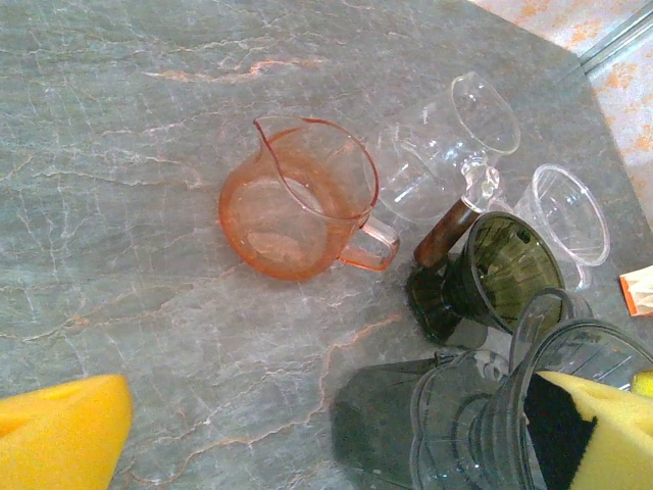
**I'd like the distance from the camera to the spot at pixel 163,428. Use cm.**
about 23.6cm

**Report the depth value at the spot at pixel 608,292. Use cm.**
about 51.1cm

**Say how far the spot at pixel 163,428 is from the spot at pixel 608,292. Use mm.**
about 541mm

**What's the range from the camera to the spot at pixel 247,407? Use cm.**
about 26.2cm

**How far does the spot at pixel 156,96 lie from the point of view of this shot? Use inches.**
about 12.4in

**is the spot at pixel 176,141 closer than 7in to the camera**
nope

